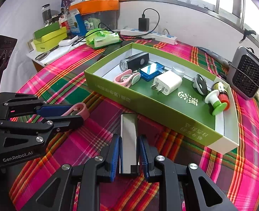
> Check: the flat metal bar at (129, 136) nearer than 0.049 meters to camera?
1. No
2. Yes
1
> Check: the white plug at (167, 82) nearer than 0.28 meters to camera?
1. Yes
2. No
1
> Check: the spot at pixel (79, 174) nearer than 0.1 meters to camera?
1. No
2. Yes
2
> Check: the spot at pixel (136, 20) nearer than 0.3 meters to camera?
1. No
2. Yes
1
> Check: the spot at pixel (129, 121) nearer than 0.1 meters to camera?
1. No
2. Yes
1
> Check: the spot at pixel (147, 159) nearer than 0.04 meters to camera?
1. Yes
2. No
2
